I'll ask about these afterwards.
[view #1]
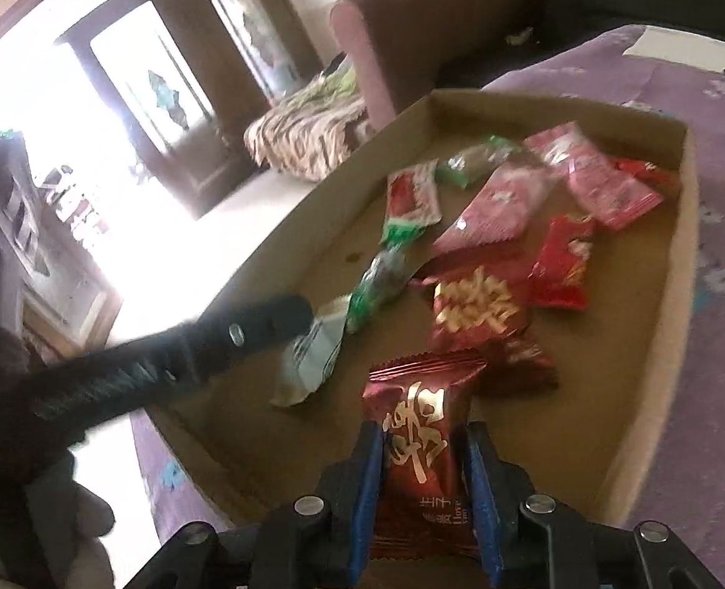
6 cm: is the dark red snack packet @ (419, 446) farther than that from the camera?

Yes.

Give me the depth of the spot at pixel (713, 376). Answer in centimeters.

About 10.4 cm.

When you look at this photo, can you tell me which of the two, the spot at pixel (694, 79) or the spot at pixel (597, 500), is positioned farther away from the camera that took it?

The spot at pixel (694, 79).

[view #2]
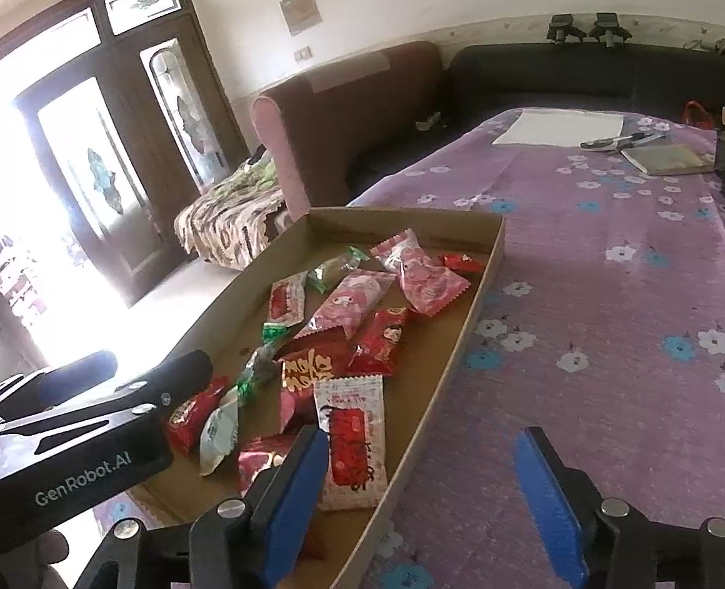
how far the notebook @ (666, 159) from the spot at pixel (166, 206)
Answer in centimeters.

About 306.9 cm.

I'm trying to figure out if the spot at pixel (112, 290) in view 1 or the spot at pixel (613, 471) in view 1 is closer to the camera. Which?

The spot at pixel (613, 471) in view 1.

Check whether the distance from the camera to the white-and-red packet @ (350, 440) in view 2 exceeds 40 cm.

No.

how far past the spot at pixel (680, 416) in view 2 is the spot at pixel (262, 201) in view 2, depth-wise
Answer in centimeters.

About 174.7 cm.

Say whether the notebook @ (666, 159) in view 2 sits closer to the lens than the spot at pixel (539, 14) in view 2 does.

Yes.

